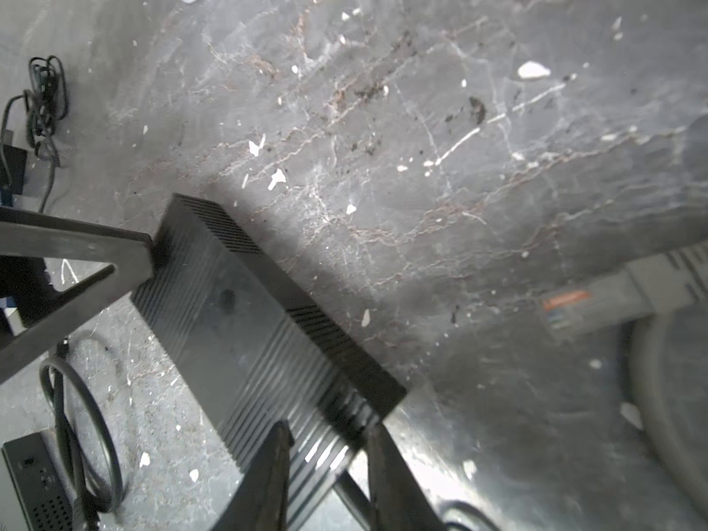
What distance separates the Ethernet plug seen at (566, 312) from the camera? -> 0.085 metres
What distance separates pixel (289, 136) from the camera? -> 0.148 metres
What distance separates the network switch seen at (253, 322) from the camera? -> 0.119 metres
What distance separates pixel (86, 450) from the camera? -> 0.224 metres
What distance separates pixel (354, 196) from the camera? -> 0.132 metres
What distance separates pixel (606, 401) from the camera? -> 0.095 metres
